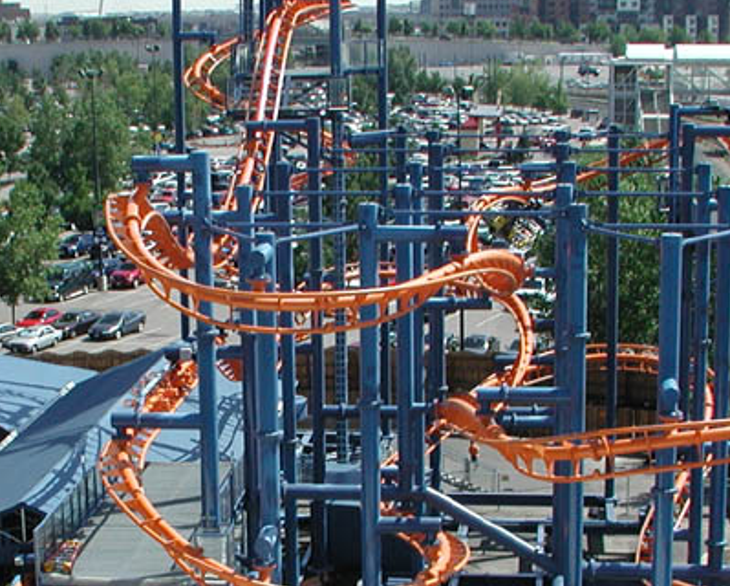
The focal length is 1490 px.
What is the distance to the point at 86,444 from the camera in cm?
2512

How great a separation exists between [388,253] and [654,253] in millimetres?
8508

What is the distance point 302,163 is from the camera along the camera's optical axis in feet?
113

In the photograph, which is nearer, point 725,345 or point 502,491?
point 725,345

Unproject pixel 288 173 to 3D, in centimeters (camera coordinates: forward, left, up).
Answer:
(2525, 129, 201)

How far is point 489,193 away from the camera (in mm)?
25417

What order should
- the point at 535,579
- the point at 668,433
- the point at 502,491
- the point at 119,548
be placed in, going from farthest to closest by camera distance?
the point at 502,491 → the point at 535,579 → the point at 119,548 → the point at 668,433

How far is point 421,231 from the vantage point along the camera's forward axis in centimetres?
1938

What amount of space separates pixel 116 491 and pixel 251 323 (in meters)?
3.18

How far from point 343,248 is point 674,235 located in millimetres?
10482

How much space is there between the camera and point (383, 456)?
2883 centimetres

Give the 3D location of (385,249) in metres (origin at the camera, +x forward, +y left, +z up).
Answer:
(33.10, -0.45, 0.95)

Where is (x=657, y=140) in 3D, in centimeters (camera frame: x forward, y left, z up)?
(3406, -671, 350)

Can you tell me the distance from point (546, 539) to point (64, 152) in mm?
51746

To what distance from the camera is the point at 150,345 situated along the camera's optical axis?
46404 millimetres

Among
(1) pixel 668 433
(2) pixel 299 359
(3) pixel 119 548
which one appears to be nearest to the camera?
(1) pixel 668 433

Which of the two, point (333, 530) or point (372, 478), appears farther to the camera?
point (333, 530)

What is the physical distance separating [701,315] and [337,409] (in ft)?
26.2

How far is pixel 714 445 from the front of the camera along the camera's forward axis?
67.5 feet

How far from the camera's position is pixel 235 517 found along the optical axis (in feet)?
84.0

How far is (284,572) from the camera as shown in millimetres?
25825

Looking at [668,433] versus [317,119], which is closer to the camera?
[668,433]

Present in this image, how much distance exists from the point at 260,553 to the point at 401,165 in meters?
12.6
